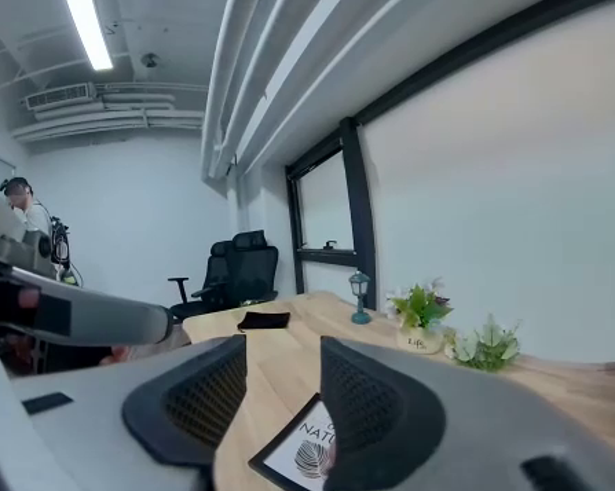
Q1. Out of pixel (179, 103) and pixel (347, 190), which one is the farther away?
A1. Pixel (179, 103).

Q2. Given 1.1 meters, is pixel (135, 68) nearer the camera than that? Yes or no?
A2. No.

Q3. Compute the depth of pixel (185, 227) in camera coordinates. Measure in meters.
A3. 2.36 meters.

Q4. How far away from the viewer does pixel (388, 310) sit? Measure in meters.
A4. 0.53 meters.

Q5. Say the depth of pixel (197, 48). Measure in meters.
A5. 1.50 meters.

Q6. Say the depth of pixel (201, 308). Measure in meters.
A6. 1.71 meters.

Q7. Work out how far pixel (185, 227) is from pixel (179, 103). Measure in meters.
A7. 1.65 meters.

